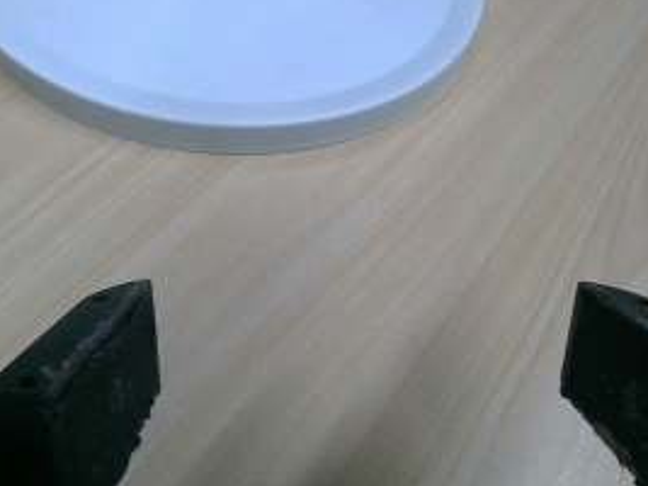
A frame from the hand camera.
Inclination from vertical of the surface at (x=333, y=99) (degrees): 85
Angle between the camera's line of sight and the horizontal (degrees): 57
